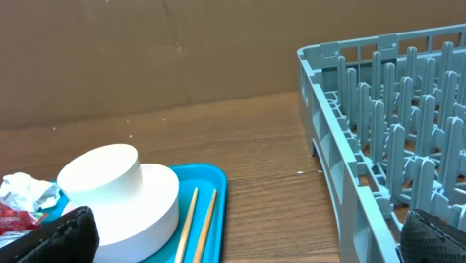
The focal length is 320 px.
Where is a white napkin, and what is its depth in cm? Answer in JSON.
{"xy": [27, 193], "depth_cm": 40.2}
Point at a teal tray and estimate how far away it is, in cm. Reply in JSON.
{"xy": [203, 176], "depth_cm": 41.1}
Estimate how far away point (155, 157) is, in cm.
49.0
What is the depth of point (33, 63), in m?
0.611
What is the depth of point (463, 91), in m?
0.425
